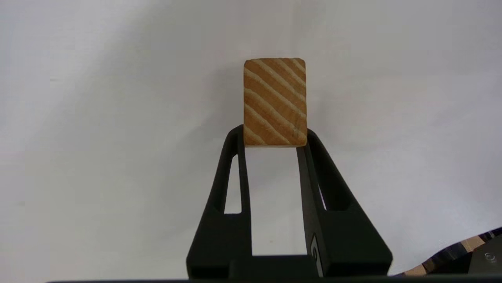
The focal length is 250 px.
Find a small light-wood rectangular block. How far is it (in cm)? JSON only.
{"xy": [274, 75], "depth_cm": 9.6}
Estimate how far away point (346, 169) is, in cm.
19.3
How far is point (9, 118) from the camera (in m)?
0.153
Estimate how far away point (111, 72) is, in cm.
14.0
